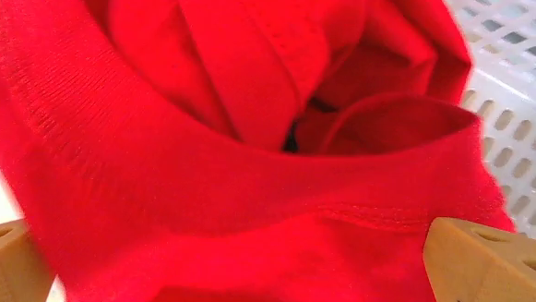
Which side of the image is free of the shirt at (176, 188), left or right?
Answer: right
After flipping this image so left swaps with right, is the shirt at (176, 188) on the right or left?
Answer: right
